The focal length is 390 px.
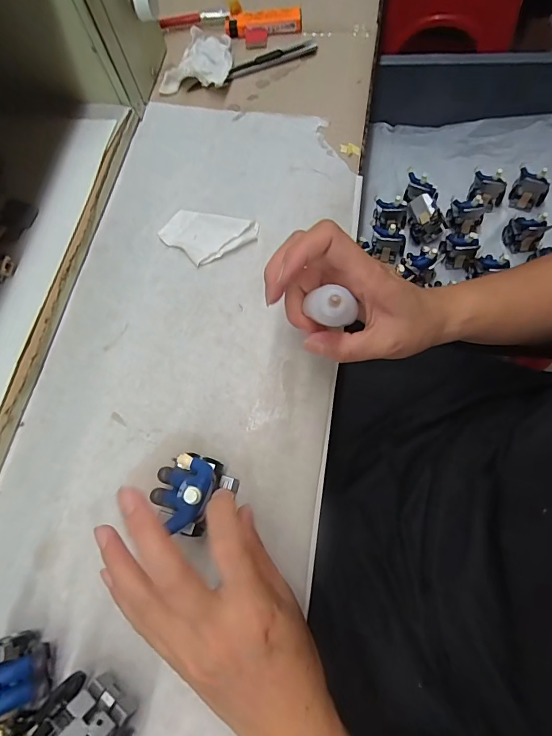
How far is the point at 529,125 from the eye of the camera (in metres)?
0.608

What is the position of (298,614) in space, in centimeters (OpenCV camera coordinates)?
(1.2, 13.0, 20.7)

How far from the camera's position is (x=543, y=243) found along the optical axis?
59.9cm

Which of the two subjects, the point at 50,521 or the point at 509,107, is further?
the point at 509,107

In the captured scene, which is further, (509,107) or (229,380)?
(509,107)

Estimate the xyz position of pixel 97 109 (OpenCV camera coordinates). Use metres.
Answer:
(-0.167, -0.242, 0.367)

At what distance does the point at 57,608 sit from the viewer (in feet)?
0.824

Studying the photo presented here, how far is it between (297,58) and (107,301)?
31.4cm

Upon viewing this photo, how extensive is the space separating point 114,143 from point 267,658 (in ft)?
1.338

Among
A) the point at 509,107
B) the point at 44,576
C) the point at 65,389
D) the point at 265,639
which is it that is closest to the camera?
the point at 265,639

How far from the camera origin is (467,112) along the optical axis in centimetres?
60.5

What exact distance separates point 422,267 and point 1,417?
1.661 ft

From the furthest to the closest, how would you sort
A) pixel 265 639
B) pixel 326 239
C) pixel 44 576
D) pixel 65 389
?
pixel 65 389, pixel 44 576, pixel 326 239, pixel 265 639

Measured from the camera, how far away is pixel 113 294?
32.5 cm

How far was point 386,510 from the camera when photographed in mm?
345

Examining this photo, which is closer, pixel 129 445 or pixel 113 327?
pixel 129 445

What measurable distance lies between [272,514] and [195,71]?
16.39 inches

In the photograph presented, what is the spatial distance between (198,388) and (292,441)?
8.0 centimetres

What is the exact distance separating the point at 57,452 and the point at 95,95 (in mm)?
322

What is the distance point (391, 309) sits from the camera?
0.231 m

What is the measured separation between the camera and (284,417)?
28.0 cm

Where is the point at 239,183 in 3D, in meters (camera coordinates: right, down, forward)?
(-0.033, -0.166, 0.354)

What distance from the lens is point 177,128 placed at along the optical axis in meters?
0.378
